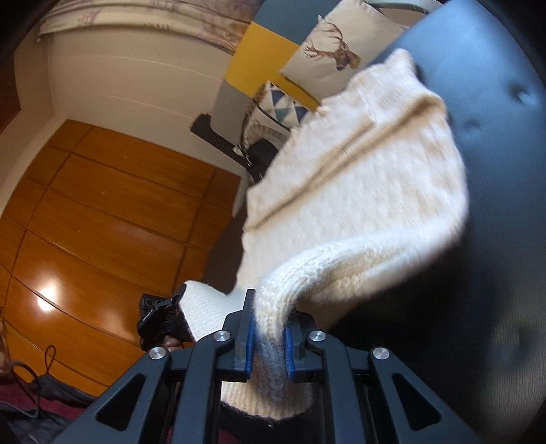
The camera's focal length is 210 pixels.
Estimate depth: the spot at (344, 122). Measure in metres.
The spot at (344, 122) sits 0.257 m from the camera.
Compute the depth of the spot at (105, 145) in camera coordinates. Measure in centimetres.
The estimated depth of the spot at (105, 145) from the camera is 128.6 cm.
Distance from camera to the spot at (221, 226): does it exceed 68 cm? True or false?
True.
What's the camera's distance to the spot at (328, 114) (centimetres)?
The z-distance from the camera to the spot at (328, 114) is 34.1 cm.
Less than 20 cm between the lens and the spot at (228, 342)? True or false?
True.
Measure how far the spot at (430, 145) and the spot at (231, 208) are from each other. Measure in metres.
Going straight from the spot at (430, 145) to the spot at (231, 208) covers 1.594 m.
